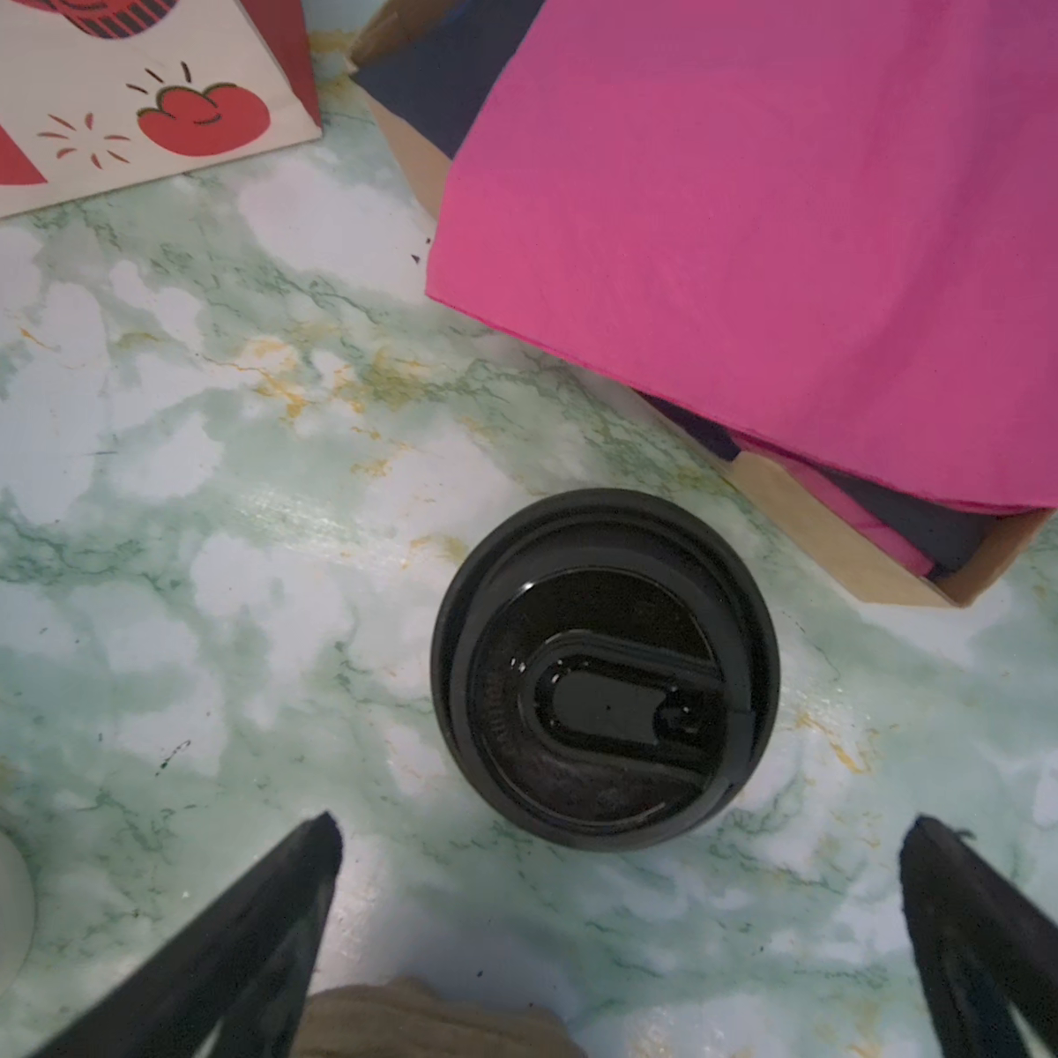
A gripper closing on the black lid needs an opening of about 8.4 centimetres.
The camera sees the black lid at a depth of 13.7 centimetres.
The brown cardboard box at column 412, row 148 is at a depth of 16.2 centimetres.
